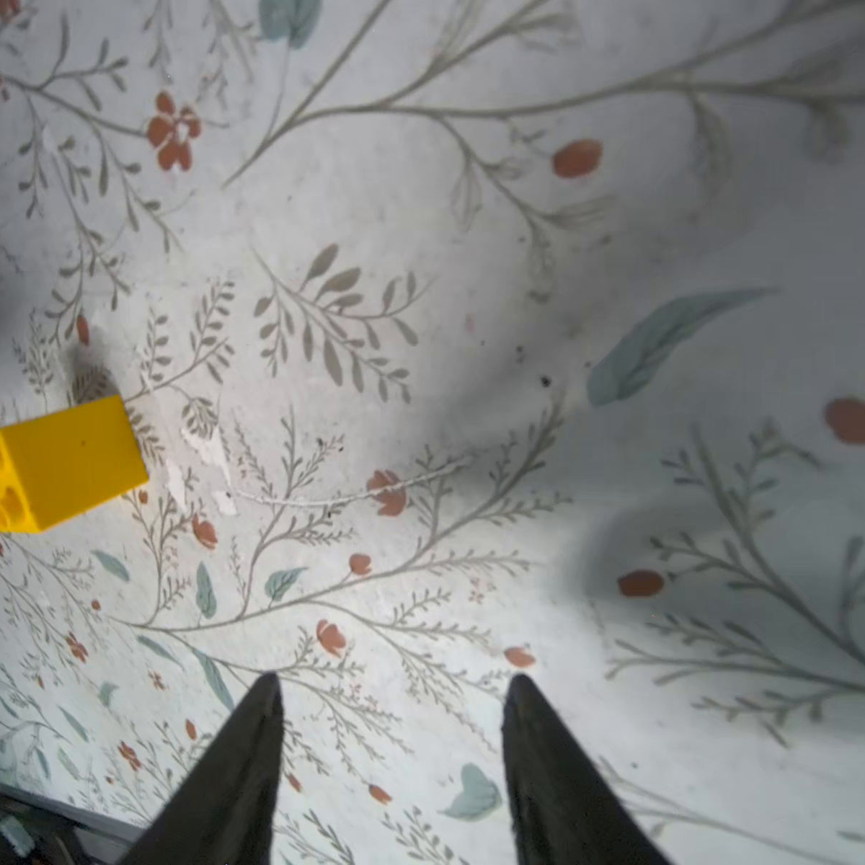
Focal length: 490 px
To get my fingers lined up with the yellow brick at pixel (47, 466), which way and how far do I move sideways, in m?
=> 0.111 m to the left.
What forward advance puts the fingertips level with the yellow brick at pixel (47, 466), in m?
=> Approximately 0.067 m.
